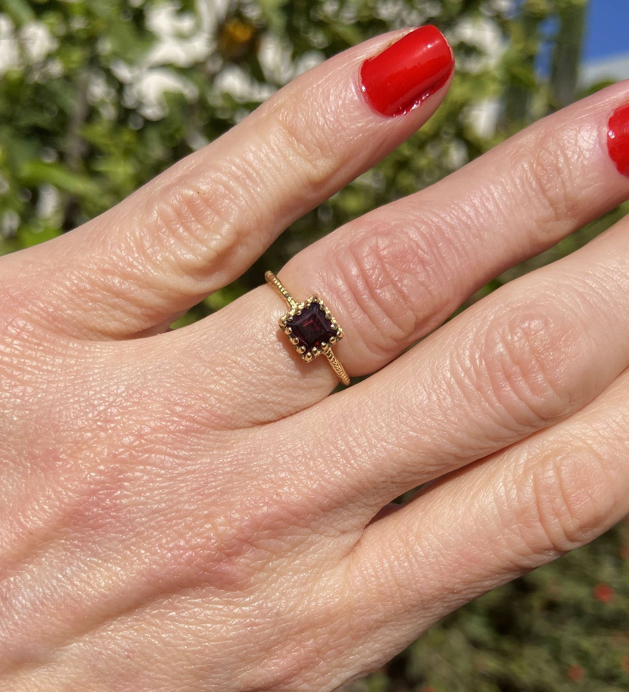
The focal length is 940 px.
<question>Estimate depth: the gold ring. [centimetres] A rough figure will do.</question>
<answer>Approximately 12cm</answer>
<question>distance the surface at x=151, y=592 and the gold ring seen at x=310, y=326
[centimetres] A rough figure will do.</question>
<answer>Approximately 4cm</answer>
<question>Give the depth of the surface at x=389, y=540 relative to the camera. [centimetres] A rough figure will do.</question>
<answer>Approximately 13cm</answer>
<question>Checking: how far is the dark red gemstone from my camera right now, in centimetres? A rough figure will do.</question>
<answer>Approximately 12cm</answer>
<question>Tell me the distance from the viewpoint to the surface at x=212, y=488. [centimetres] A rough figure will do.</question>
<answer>Approximately 12cm</answer>
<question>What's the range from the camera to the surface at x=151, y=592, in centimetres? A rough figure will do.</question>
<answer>Approximately 12cm</answer>
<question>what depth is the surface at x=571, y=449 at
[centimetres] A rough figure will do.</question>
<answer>Approximately 12cm</answer>
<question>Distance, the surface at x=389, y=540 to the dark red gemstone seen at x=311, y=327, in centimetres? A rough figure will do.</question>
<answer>Approximately 3cm</answer>
